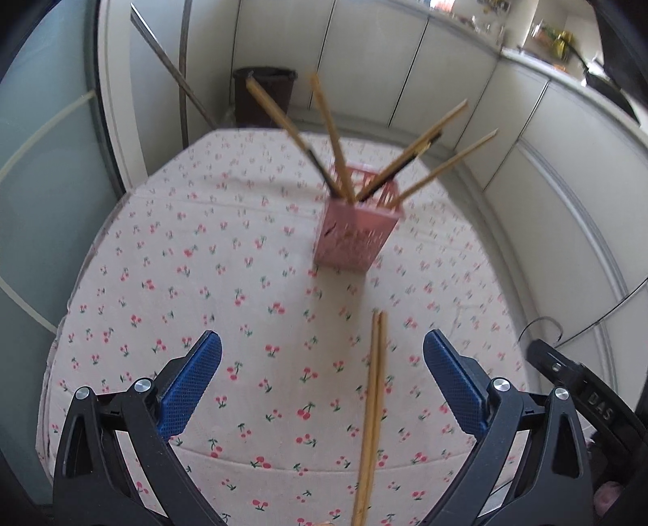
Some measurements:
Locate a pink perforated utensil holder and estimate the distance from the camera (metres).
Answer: (357,235), 0.252 meters
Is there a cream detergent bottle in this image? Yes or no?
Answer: No.
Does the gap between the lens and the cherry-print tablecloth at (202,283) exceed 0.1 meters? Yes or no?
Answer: Yes.
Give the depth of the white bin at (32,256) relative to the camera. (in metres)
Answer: Not in frame.
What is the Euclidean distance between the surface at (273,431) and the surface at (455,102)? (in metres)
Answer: 1.395
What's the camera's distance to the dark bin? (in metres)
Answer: 0.751
